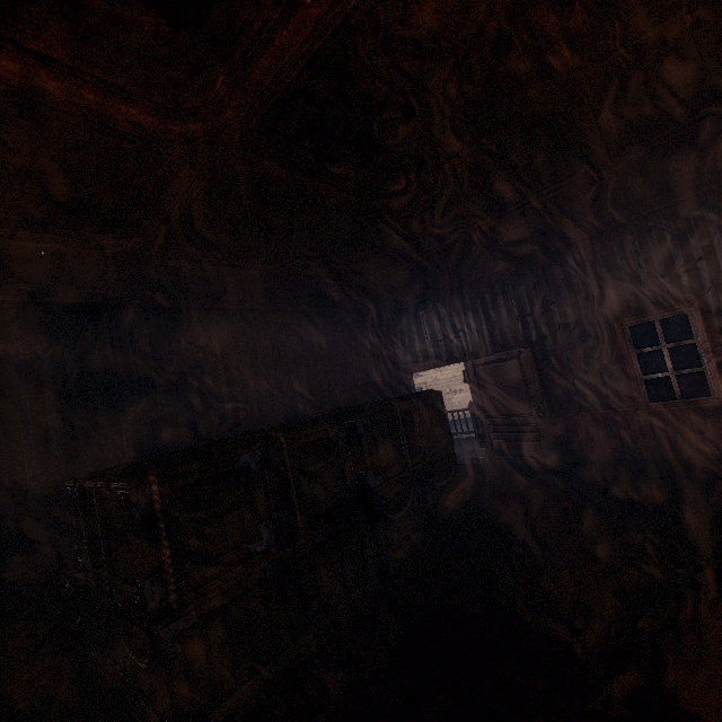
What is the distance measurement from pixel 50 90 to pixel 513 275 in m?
6.84

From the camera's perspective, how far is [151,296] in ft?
16.0

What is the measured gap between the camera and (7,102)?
6.34 feet

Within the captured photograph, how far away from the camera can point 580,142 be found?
3.54 m

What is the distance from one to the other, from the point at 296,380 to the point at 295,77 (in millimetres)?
4823

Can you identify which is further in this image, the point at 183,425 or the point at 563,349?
the point at 563,349

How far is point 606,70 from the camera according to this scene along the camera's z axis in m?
2.66

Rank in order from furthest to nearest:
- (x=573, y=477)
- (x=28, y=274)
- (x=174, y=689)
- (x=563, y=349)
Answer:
(x=563, y=349) → (x=573, y=477) → (x=28, y=274) → (x=174, y=689)

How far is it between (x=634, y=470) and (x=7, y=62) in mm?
7542

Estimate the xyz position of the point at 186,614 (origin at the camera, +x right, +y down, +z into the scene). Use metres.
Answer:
(-1.16, 1.69, 2.41)

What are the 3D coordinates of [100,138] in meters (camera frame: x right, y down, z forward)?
(-1.65, -1.41, 2.29)

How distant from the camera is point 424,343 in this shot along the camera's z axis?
8.37 meters

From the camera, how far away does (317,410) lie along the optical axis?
263 inches

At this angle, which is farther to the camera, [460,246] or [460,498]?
[460,246]

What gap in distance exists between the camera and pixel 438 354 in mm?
8164

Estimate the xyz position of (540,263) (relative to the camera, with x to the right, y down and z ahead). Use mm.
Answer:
(3310, -1795, 6641)

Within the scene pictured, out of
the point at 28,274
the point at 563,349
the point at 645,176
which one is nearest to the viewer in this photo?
the point at 28,274

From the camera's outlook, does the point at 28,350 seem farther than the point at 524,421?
No

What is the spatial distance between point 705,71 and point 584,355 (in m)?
4.23

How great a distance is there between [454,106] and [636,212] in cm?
470

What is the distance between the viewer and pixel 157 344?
4.88 meters

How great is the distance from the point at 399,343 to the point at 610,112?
6.05 m

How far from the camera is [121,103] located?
2.08 m
